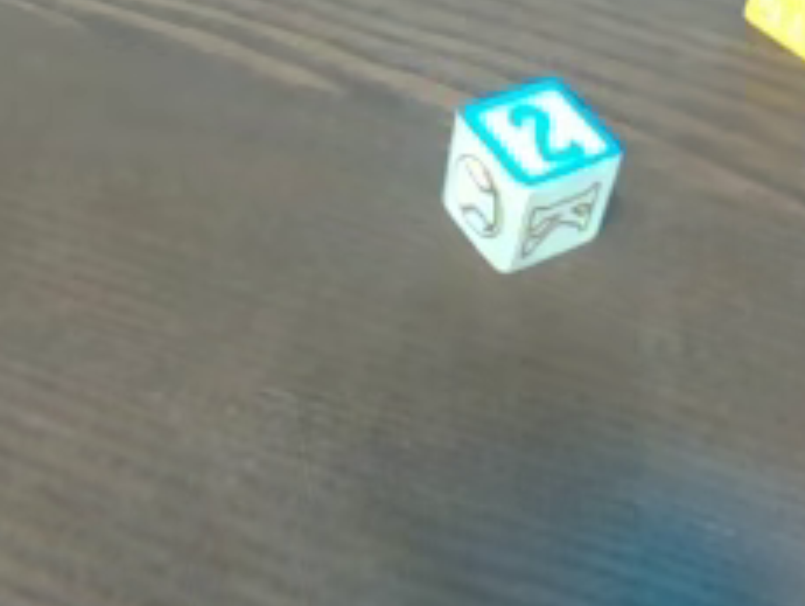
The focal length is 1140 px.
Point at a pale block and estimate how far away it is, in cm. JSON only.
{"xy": [530, 176], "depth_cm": 25.5}
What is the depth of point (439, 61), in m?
0.33
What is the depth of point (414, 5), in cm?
33.9
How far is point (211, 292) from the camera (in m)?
0.27
